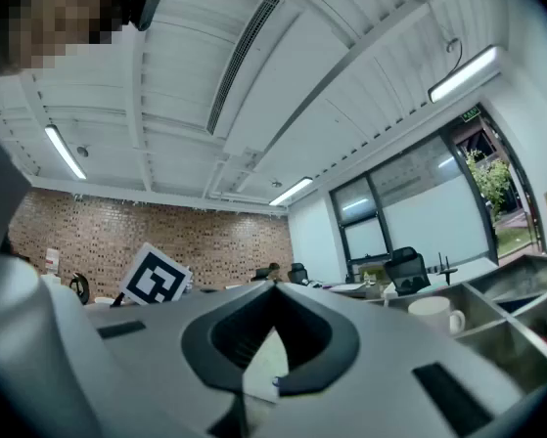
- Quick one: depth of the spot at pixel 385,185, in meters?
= 2.508
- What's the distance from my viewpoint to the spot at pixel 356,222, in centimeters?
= 294.9
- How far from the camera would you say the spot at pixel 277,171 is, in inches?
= 115.3
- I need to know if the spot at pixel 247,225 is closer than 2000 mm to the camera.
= No.
